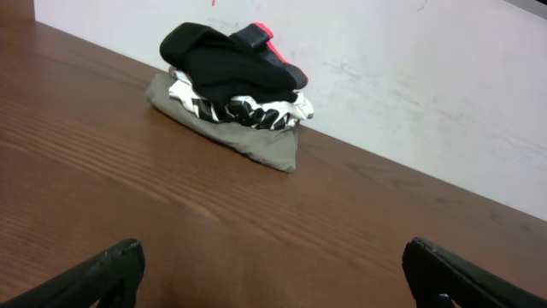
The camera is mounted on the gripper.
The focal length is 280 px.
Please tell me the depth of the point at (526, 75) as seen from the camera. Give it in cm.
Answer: 52.9 centimetres
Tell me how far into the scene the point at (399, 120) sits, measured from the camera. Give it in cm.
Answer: 59.7 centimetres
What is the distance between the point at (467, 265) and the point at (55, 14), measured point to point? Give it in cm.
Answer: 78.0 centimetres
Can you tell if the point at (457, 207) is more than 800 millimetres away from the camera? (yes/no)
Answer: no
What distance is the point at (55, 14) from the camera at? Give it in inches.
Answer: 22.5 inches
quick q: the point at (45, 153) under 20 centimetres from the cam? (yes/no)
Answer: no
